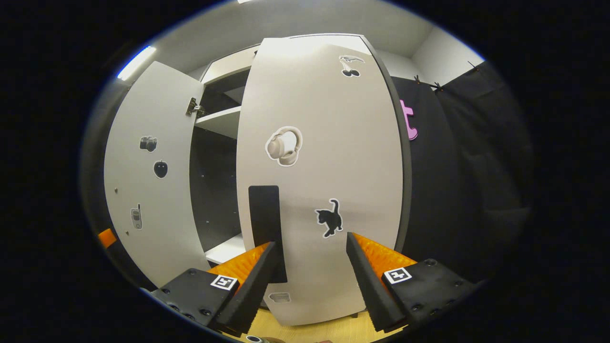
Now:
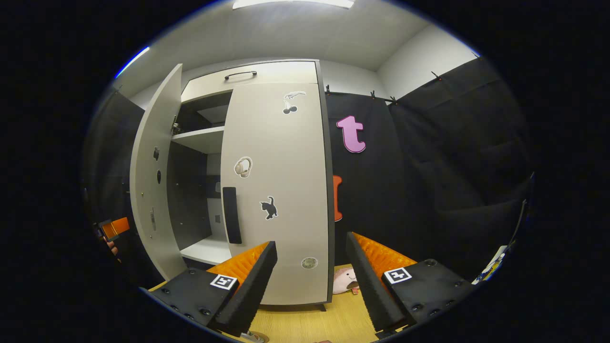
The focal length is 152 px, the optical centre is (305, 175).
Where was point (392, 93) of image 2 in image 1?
[435, 80]
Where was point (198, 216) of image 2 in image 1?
[228, 213]
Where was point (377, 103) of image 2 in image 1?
[423, 88]
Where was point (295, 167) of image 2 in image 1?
[368, 152]
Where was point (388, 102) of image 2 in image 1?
[433, 87]
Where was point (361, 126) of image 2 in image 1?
[411, 111]
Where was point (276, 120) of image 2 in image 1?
[334, 83]
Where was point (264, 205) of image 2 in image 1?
[319, 207]
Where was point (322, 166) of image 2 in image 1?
[402, 151]
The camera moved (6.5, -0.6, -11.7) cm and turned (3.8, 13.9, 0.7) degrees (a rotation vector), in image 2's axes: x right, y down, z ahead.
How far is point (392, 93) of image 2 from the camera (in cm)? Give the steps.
Same point in image 1: (435, 80)
Lens distortion: too large to triangulate
Depth by eye ≈ 140.1 cm
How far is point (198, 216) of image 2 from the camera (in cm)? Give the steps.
Same point in image 1: (228, 213)
Lens distortion: too large to triangulate
Depth by eye ≈ 54.1 cm
